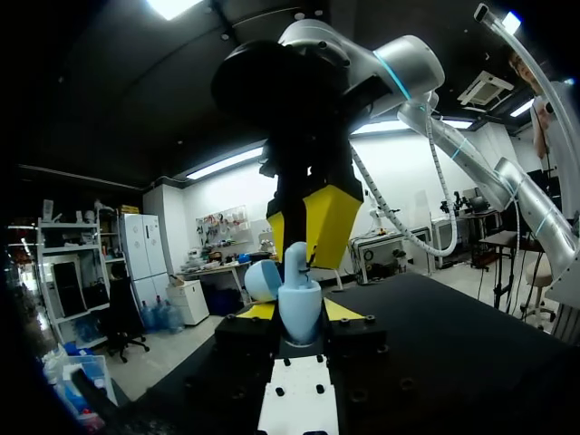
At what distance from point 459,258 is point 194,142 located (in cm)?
542.1

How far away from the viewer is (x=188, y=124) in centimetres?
264.4

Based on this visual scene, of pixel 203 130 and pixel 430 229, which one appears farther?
pixel 203 130

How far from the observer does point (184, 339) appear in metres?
1.749

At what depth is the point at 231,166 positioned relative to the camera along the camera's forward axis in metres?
3.478

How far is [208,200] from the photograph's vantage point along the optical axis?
351.0 centimetres

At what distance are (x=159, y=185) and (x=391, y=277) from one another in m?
4.121

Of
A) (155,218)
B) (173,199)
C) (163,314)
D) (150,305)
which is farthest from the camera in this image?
(173,199)

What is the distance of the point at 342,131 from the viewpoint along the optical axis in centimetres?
11.0

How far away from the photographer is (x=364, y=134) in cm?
312.1

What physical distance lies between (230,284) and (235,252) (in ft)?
1.938

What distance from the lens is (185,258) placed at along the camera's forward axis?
327.9 cm

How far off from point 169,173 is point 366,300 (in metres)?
4.283

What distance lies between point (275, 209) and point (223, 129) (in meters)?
3.842

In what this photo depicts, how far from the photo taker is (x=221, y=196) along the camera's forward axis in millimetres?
3469

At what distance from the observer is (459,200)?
234.4 cm

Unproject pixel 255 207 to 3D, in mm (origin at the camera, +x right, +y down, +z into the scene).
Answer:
(-862, -378, 3343)

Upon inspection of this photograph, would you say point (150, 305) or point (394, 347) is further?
point (150, 305)

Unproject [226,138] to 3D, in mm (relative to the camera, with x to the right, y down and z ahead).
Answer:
(-1451, -1693, 3111)

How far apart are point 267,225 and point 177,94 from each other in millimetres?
2746

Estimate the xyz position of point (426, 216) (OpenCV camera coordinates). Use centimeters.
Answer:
(201.1, -19.7, 266.3)

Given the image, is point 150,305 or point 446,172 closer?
point 150,305

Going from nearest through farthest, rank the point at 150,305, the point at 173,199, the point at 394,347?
the point at 394,347 < the point at 150,305 < the point at 173,199
